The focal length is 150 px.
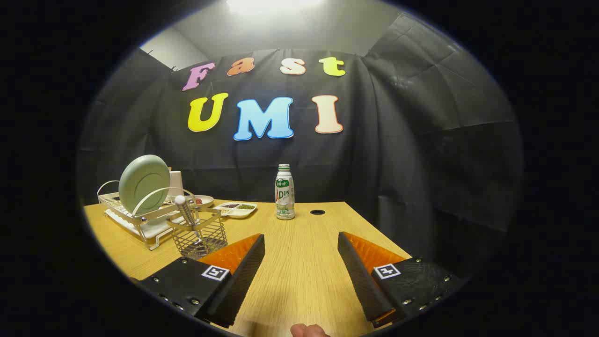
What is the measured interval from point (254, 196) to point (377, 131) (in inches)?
32.04

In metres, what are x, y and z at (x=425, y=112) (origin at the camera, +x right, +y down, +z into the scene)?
(0.578, -0.342, 0.497)

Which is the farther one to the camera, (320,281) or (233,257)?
(320,281)

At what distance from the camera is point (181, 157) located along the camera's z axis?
2.423 ft

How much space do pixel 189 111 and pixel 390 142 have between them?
4.189ft

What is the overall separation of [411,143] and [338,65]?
2.718ft

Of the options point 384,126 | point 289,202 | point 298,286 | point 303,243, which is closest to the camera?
point 298,286

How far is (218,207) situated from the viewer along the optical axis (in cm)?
51.7

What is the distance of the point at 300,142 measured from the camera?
32.21 inches

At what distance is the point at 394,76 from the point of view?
23.88 inches

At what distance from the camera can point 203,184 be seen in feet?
2.513

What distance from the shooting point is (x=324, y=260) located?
0.744 ft

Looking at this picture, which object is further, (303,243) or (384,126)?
(384,126)

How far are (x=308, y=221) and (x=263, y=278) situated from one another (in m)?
0.294

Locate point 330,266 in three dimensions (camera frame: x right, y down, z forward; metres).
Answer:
(0.044, 0.172, 0.207)

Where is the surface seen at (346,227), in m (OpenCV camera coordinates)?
(0.113, 0.164, 0.380)

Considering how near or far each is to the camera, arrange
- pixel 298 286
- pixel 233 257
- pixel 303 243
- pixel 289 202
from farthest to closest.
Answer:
pixel 289 202, pixel 303 243, pixel 298 286, pixel 233 257

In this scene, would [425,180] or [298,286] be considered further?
[425,180]

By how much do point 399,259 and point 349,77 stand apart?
1149 mm

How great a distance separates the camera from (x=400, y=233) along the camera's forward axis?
595 millimetres

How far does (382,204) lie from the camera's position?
2.339 feet

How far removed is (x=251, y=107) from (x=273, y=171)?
1.505 ft

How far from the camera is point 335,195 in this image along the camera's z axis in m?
0.824
